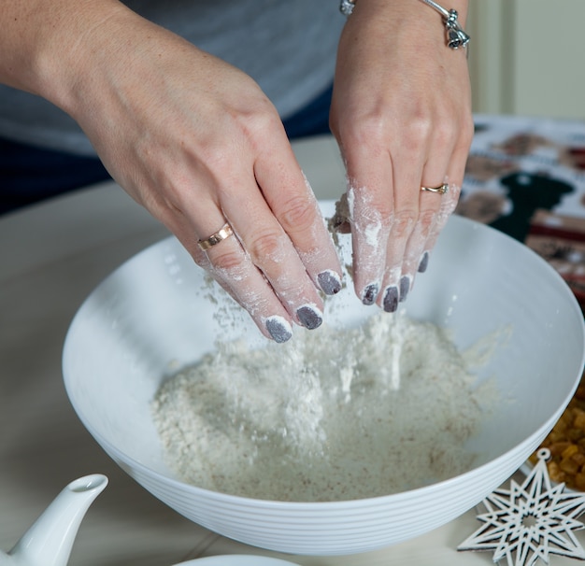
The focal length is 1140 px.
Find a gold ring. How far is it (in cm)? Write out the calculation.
Location: (216, 237)
Edges: (199, 247), (231, 228)
Apparent size = √((231 - 199)² + (247 - 228)²) = 37 px
Actual size ≈ 1.9 cm
Depth = focal length · actual size / apparent size = 1140 · 1.9 / 37 = 58.5 cm
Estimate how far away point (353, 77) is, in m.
0.642
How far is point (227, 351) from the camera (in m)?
0.751
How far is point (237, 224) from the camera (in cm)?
58.4
